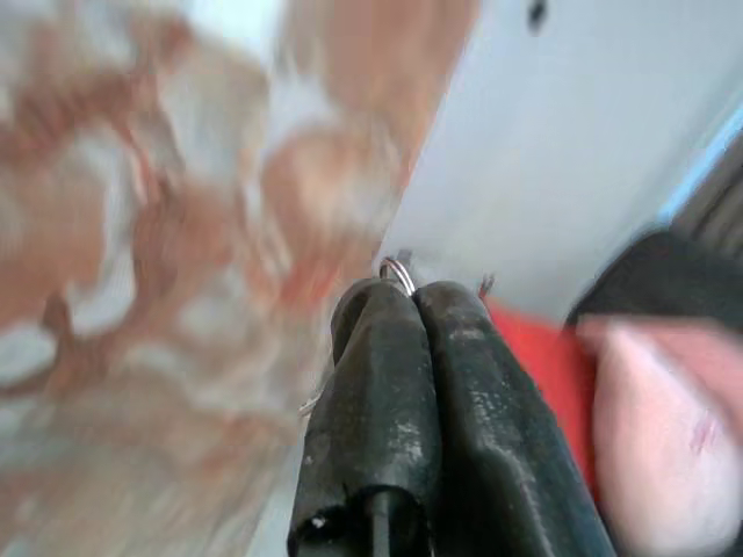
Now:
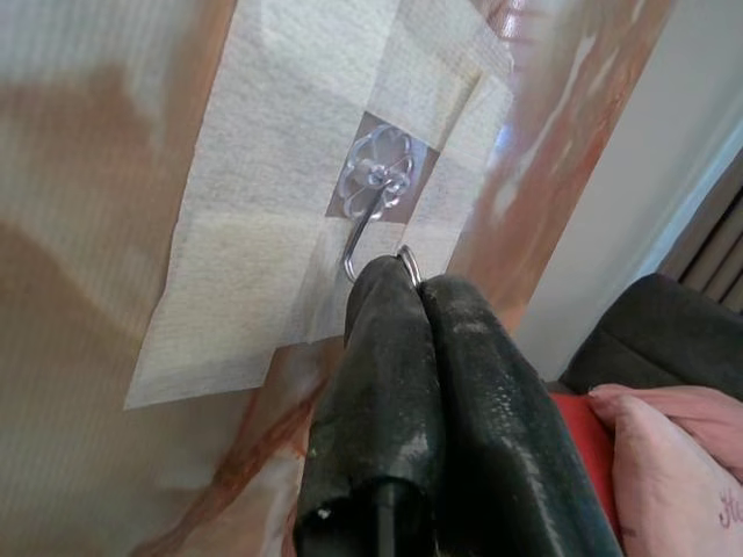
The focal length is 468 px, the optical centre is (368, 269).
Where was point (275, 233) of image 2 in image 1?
out of view
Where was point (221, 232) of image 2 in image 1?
out of view
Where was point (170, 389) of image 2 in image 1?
out of view
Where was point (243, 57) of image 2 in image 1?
out of view
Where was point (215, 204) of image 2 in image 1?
out of view
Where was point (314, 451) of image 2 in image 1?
on the gripper
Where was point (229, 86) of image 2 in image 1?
out of view
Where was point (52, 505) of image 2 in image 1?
out of view
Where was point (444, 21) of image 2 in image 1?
out of view
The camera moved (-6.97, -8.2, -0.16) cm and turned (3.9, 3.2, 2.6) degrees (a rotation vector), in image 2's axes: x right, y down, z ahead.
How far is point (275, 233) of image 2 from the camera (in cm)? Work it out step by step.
Same point in image 1: out of view, so can't triangulate
Estimated depth: about 9.8 cm
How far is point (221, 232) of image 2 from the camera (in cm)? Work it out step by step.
Same point in image 1: out of view, so can't triangulate
Estimated depth: about 8.8 cm
